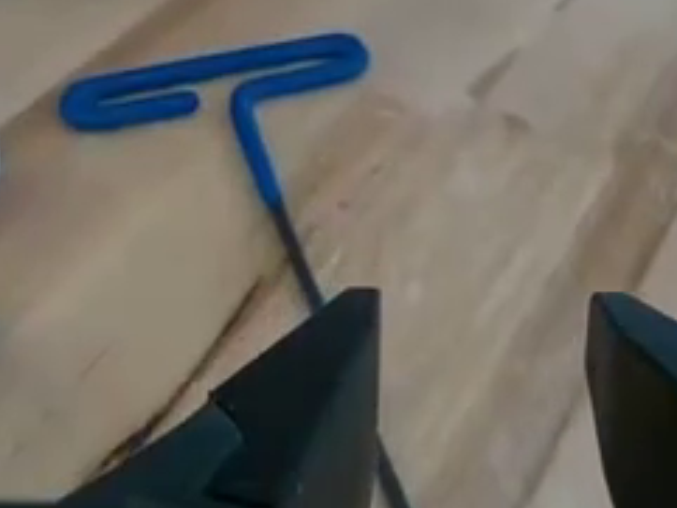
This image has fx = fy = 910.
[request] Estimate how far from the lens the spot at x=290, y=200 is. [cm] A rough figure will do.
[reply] approx. 21 centimetres
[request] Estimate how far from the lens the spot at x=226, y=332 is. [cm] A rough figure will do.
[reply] approx. 19 centimetres
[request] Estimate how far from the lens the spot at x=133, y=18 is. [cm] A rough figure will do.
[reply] approx. 25 centimetres
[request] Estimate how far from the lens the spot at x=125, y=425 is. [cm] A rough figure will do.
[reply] approx. 18 centimetres
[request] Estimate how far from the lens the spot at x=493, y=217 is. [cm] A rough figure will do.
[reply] approx. 21 centimetres
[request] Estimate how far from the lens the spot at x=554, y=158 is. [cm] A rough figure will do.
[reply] approx. 23 centimetres
